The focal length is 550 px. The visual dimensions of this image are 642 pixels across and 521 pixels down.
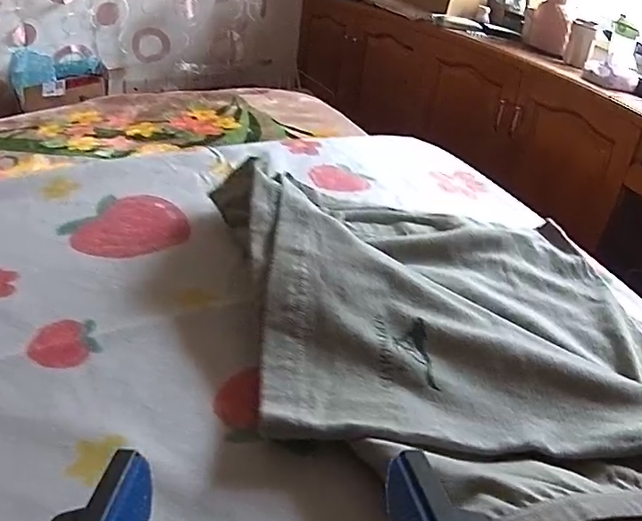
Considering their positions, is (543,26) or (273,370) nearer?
(273,370)

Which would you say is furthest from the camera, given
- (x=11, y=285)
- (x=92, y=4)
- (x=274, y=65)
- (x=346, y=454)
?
(x=274, y=65)

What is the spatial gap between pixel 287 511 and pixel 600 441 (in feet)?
0.45

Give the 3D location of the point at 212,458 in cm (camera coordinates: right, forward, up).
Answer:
(-4.1, 19.8, -7.6)

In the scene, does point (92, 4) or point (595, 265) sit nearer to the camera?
point (595, 265)

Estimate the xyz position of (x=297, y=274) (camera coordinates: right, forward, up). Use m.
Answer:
(-0.011, 0.265, -0.007)

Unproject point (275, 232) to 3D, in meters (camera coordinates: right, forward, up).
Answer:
(-0.024, 0.285, 0.015)

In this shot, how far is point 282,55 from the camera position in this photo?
2222mm

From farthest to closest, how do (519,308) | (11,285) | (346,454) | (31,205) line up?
(31,205), (519,308), (11,285), (346,454)

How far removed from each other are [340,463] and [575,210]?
1365 millimetres

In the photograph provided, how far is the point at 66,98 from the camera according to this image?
5.357 feet

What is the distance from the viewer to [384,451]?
0.20 metres

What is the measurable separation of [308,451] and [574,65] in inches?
64.22

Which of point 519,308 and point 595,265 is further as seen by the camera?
point 595,265

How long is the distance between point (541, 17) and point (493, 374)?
5.509 ft

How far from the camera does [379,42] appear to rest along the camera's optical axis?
6.091ft

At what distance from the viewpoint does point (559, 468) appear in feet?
0.65

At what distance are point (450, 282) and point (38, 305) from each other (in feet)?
0.75

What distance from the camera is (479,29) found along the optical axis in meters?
1.65

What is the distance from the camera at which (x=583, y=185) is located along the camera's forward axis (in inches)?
52.16

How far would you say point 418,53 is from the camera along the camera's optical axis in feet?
5.66

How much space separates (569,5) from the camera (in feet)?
4.88
